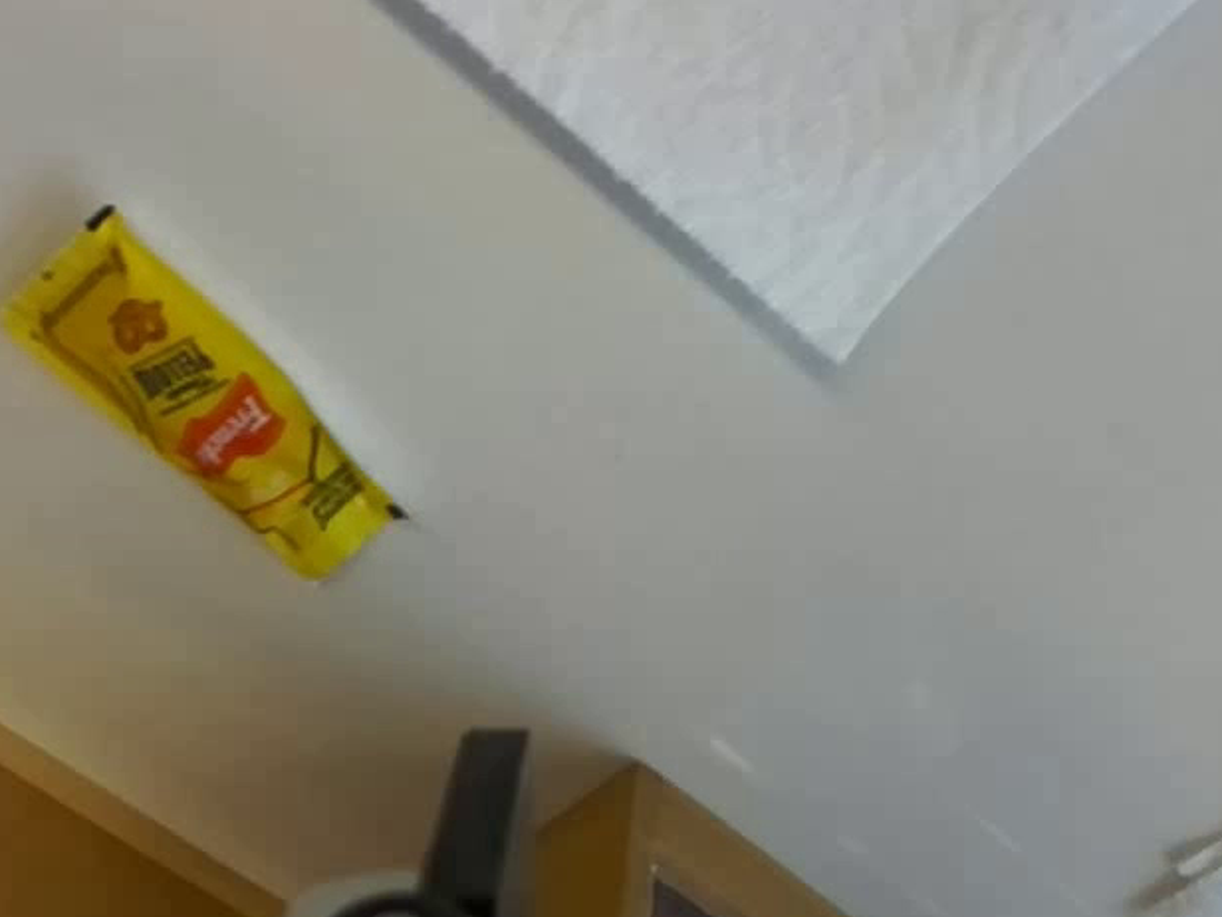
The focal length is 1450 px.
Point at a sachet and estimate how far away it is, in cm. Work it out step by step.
Pixel: (203, 393)
Edges: (52, 259), (353, 555)
Span in the image = sqrt((353 - 52)^2 + (555 - 259)^2) = 422 px
Physical span: about 7.8 cm
Distance from the camera = focal length * physical span / span in the image = 1450 * 7.8 / 422 = 26.8 cm
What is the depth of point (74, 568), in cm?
30.7
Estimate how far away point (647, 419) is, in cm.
27.8
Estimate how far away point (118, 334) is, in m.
0.267
